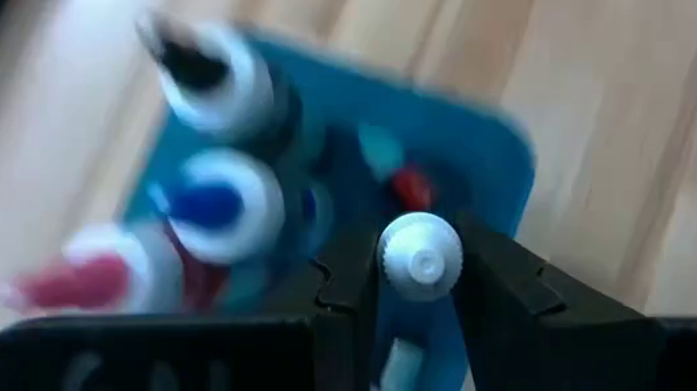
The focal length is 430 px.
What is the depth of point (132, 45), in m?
0.233
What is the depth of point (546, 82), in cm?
20.8
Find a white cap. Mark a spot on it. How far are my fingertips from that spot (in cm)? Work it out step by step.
Where the fingertips would meet: pixel (422, 231), depth ≈ 11.0 cm
White cap: pixel (420, 251), depth ≈ 7.9 cm
Ahead = object depth − fingertip depth = 7.9 − 11.0 = -3.1 cm
Right of the fingertips ≈ -0.3 cm
Down from the fingertips ≈ -0.2 cm
Distance = √(ahead² + right² + down²) = √((-3.1)² + (-0.3)² + (-0.2)²) = 3.1 cm
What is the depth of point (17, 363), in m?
0.035
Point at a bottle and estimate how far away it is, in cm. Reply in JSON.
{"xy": [234, 98], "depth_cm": 12.3}
